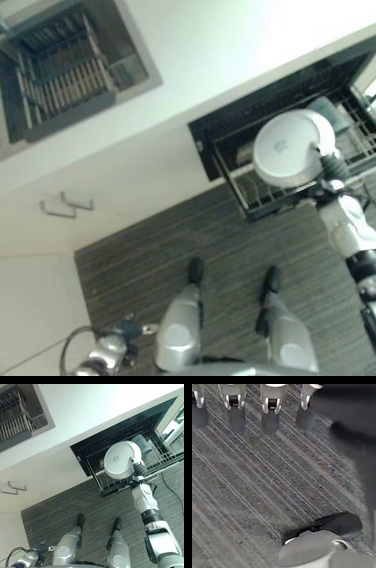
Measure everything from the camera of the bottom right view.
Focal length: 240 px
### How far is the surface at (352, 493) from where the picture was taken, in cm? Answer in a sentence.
The estimated depth of the surface at (352, 493) from the camera is 60.4 cm.

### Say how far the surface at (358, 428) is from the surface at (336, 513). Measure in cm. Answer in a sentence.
As the crow flies, the surface at (358, 428) to the surface at (336, 513) is 54.3 cm.

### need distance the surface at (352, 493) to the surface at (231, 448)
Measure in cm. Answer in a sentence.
The real-world distance between the surface at (352, 493) and the surface at (231, 448) is approximately 33.6 cm.

